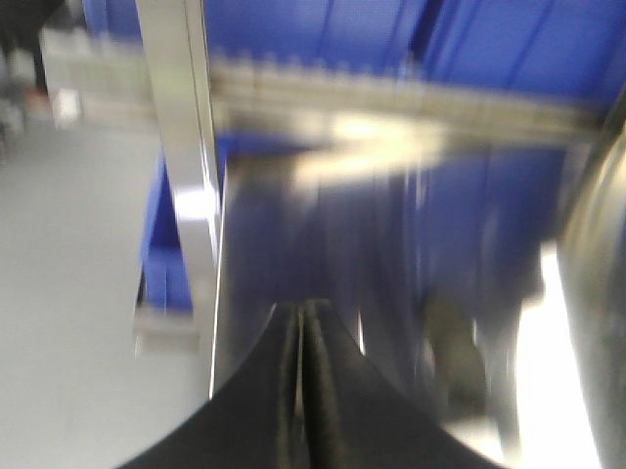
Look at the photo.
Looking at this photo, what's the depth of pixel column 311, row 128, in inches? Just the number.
24.6

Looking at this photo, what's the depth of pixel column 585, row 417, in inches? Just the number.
14.0

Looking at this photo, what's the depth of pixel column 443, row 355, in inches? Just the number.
15.2

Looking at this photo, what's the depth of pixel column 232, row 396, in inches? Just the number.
3.0

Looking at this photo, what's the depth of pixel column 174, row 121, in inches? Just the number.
22.9

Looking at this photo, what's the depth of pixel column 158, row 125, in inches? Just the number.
24.1

